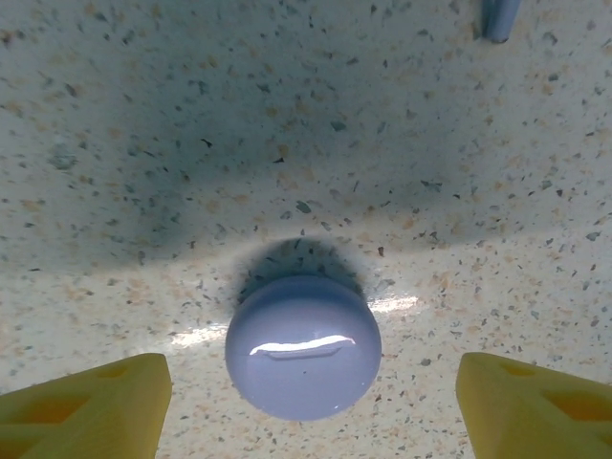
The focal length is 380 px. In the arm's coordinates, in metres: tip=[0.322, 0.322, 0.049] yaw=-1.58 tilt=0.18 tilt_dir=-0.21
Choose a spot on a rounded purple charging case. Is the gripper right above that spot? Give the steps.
Rounded purple charging case: at (302, 341)
Spot straight below the gripper: (310, 336)
Offset right in the picture ≈ -0.003 m
Offset up in the picture ≈ -0.002 m
Picture right, in the arm's axes = (cos(yaw), sin(yaw)) = (cos(-1.58), sin(-1.58)) = (-0.009, -1.000)
Picture up, in the arm's axes = (-sin(yaw), cos(yaw)) = (1.000, -0.009)
Move = offset right · picture right + offset up · picture up = -0.003 · (-0.009, -1.000) + (-0.002) · (1.000, -0.009) = (-0.002, 0.003) m
Goal = tip + move = (0.322, 0.322) + (-0.002, 0.003) = (0.320, 0.325) m
Distance to move = √((-0.002)² + 0.003²) = 0.004 m
Lined up (within 0.02 m)? 0.004 < 0.02, so yes
